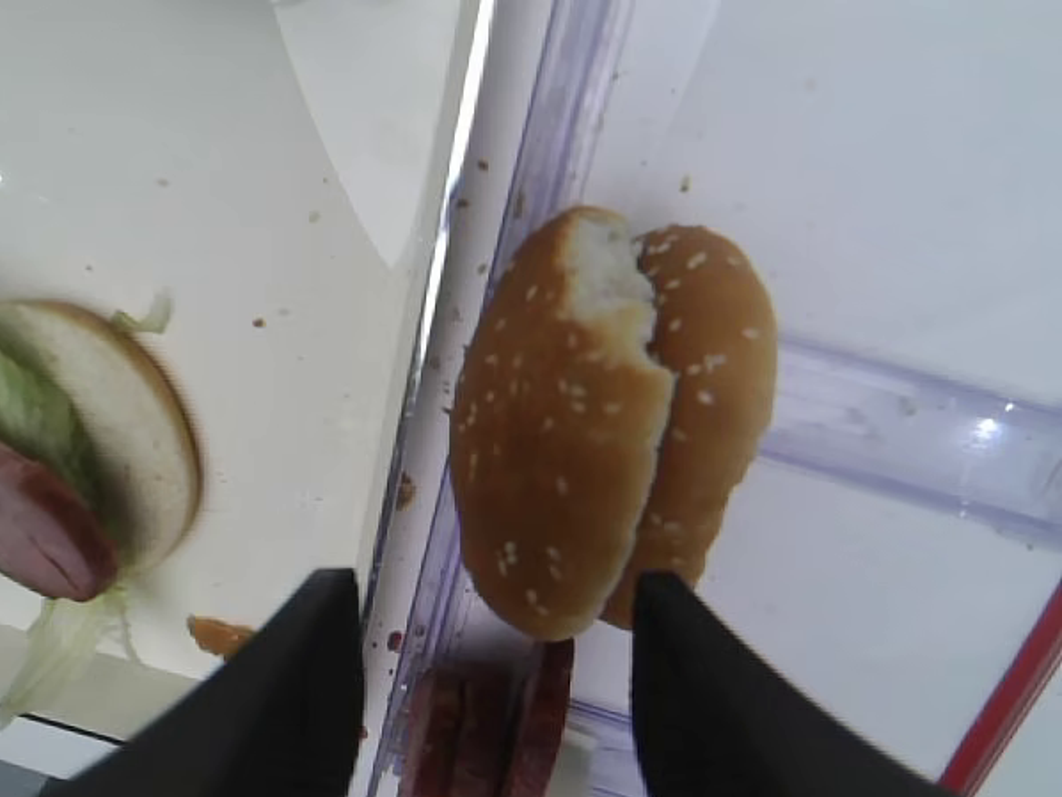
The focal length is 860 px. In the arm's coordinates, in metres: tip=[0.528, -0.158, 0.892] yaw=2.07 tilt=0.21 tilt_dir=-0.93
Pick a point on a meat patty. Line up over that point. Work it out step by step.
Meat patty: pixel (538, 728)
Where the gripper would land: (528, 539)
Error right in the image ≈ -0.004 m
Error up in the image ≈ -0.087 m
Image right, in the arm's axes = (cos(yaw), sin(yaw)) = (cos(2.07), sin(2.07)) = (-0.479, 0.878)
Image up, in the arm's axes = (-sin(yaw), cos(yaw)) = (-0.878, -0.479)
Move = error right × image right + error up × image up = -0.004 × (-0.479, 0.878) + (-0.087) × (-0.878, -0.479) = (0.078, 0.038) m
Target = tip + move = (0.528, -0.158) + (0.078, 0.038) = (0.606, -0.120) m
Length of the move = √(0.078² + 0.038²) = 0.087 m
Lined up to begin with (within 0.02 m)? 0.087 ≥ 0.02, so no
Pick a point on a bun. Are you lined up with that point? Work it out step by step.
Bun: pixel (562, 398)
Where the gripper would land: (528, 539)
Error right in the image ≈ 0.003 m
Error up in the image ≈ 0.022 m
Image right, in the arm's axes = (cos(yaw), sin(yaw)) = (cos(2.07), sin(2.07)) = (-0.479, 0.878)
Image up, in the arm's axes = (-sin(yaw), cos(yaw)) = (-0.878, -0.479)
Move = error right × image right + error up × image up = 0.003 × (-0.479, 0.878) + 0.022 × (-0.878, -0.479) = (-0.021, -0.008) m
Target = tip + move = (0.528, -0.158) + (-0.021, -0.008) = (0.507, -0.166) m
Length of the move = √((-0.021)² + (-0.008)²) = 0.022 m
Lined up (within 0.02 m)? 0.022 ≥ 0.02, so no
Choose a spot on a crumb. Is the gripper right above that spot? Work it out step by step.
Crumb: pixel (405, 497)
Where the gripper would land: (528, 539)
Error right in the image ≈ -0.051 m
Error up in the image ≈ -0.050 m (measured parallel to the ground, though from here the point appears above the landing spot)
Image right, in the arm's axes = (cos(yaw), sin(yaw)) = (cos(2.07), sin(2.07)) = (-0.479, 0.878)
Image up, in the arm's axes = (-sin(yaw), cos(yaw)) = (-0.878, -0.479)
Move = error right × image right + error up × image up = -0.051 × (-0.479, 0.878) + (-0.050) × (-0.878, -0.479) = (0.068, -0.021) m
Target = tip + move = (0.528, -0.158) + (0.068, -0.021) = (0.596, -0.179) m
Length of the move = √(0.068² + (-0.021)²) = 0.071 m
Lined up (within 0.02 m)? 0.071 ≥ 0.02, so no
